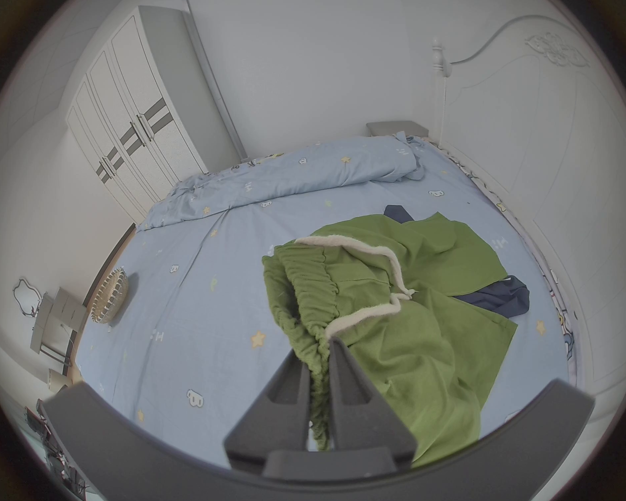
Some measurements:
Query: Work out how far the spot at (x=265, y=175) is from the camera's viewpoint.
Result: roughly 25.9 in
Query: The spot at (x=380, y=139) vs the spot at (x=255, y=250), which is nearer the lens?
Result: the spot at (x=255, y=250)
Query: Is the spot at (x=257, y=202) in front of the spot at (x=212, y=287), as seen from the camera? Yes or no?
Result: no
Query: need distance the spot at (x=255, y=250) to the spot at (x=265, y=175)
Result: roughly 14.1 in
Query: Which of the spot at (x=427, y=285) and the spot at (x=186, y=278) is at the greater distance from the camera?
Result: the spot at (x=186, y=278)
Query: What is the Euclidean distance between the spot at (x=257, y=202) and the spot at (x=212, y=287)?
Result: roughly 14.7 in
